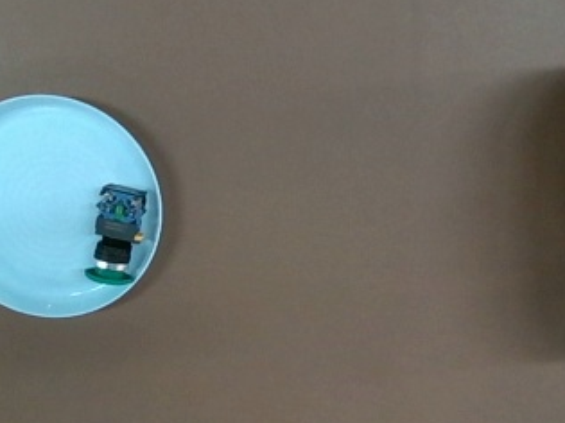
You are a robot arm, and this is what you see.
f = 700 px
**Looking at this photo, what's the depth of point (124, 253)?**
Close to 22.3 inches.

**distance camera point (318, 69)**
That's 22.2 inches.

**How far from point (422, 318) is point (264, 368)?**
About 5.7 inches, straight-line.

